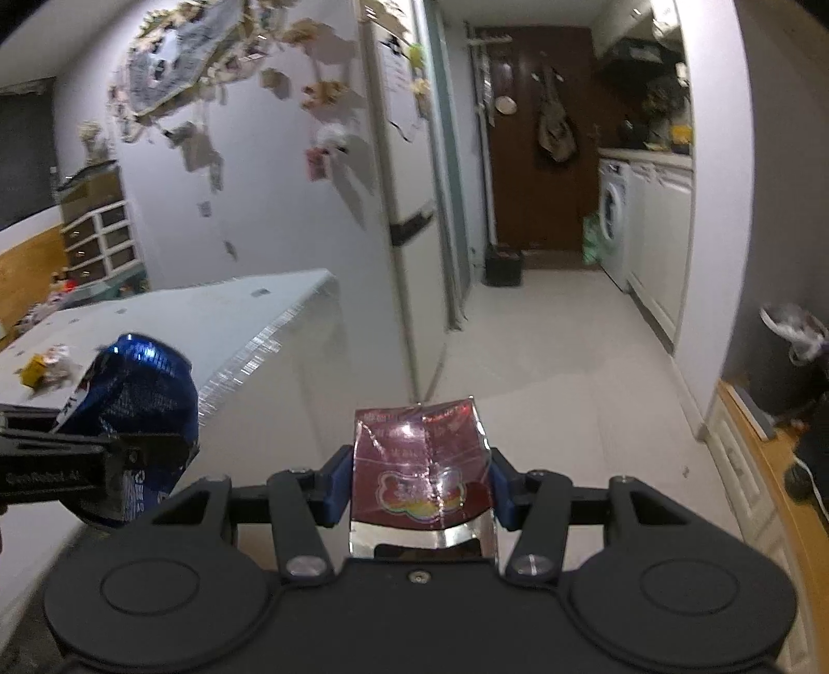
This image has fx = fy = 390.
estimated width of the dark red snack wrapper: 5 cm
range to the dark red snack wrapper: 12 cm
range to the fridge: 109 cm
